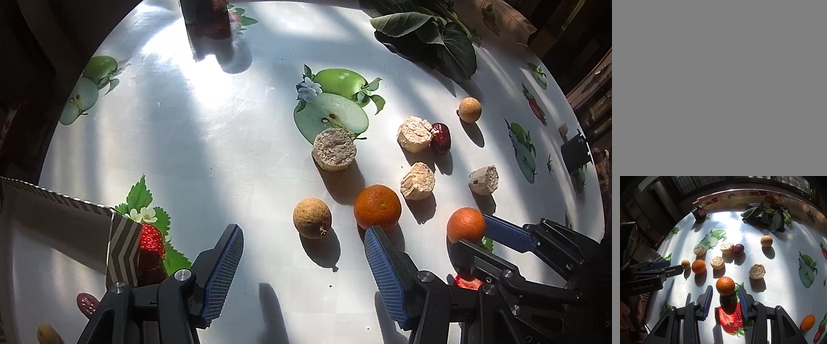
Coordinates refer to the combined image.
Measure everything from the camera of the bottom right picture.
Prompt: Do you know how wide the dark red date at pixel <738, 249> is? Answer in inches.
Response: 0.8 in

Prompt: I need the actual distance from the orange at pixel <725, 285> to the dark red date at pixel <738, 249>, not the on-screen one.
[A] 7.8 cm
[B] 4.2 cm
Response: A

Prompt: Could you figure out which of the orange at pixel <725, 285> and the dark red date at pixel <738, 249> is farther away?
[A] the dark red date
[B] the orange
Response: A

